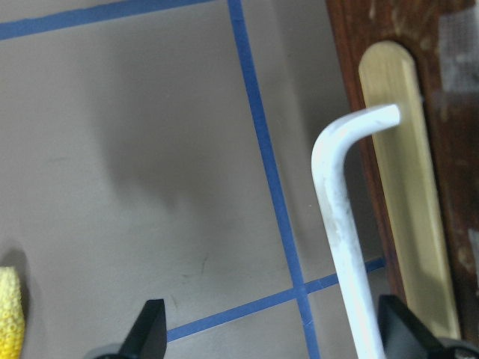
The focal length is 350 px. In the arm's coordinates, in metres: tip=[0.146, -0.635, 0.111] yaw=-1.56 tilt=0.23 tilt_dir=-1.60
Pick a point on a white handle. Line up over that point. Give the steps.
White handle: pixel (358, 125)
Going straight down, the gripper lands at: (225, 236)
Error right in the image ≈ 0.035 m
Error up in the image ≈ 0.081 m
Image right, in the arm's axes = (cos(yaw), sin(yaw)) = (cos(-1.56), sin(-1.56)) = (0.011, -1.000)
Image up, in the arm's axes = (-sin(yaw), cos(yaw)) = (1.000, 0.011)
Move = error right * image right + error up * image up = 0.035 * (0.011, -1.000) + 0.081 * (1.000, 0.011) = (0.081, -0.034) m
Goal = tip + move = (0.146, -0.635) + (0.081, -0.034) = (0.227, -0.669) m
Length of the move = sqrt(0.081^2 + (-0.034)^2) = 0.088 m
Lined up already (within 0.02 m)? 0.088 >= 0.02, so no
